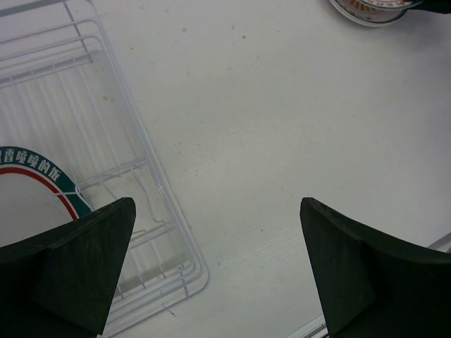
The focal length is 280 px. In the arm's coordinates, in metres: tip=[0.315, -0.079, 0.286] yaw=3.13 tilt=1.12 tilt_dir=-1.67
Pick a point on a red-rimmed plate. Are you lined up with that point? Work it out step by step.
Red-rimmed plate: pixel (44, 171)
Spot straight below the gripper: (190, 223)
Error right in the image ≈ -0.186 m
Error up in the image ≈ 0.059 m
Image right, in the arm's axes = (cos(yaw), sin(yaw)) = (cos(3.13), sin(3.13)) = (-1.000, 0.012)
Image up, in the arm's axes = (-sin(yaw), cos(yaw)) = (-0.012, -1.000)
Move = error right × image right + error up × image up = -0.186 × (-1.000, 0.012) + 0.059 × (-0.012, -1.000) = (0.185, -0.061) m
New position = tip + move = (0.315, -0.079) + (0.185, -0.061) = (0.500, -0.140) m
Length of the move = √(0.185² + (-0.061)²) = 0.195 m
Lined up (within 0.02 m)? 0.195 ≥ 0.02, so no
